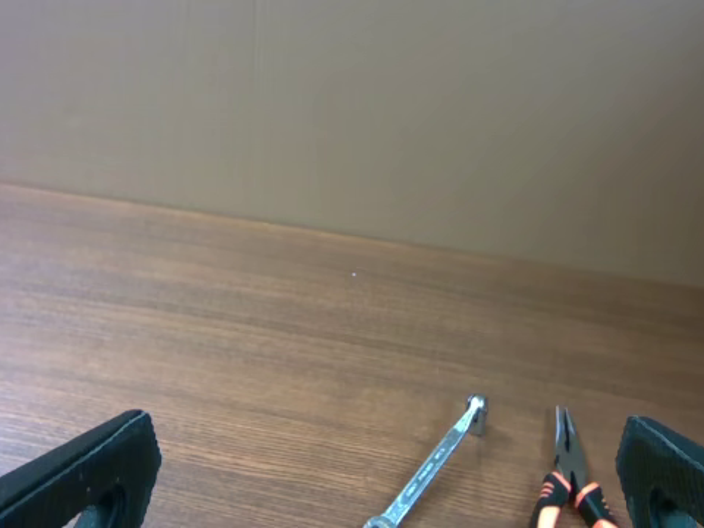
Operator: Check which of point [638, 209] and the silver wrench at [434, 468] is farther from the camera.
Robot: Point [638, 209].
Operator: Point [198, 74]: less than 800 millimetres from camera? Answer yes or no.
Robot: Yes.
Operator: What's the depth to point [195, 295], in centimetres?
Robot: 48.3 centimetres.
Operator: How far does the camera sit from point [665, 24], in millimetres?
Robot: 482 millimetres.
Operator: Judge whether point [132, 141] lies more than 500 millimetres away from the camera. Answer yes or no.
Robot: Yes.
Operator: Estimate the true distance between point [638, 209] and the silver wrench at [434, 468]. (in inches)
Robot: 18.1 inches.
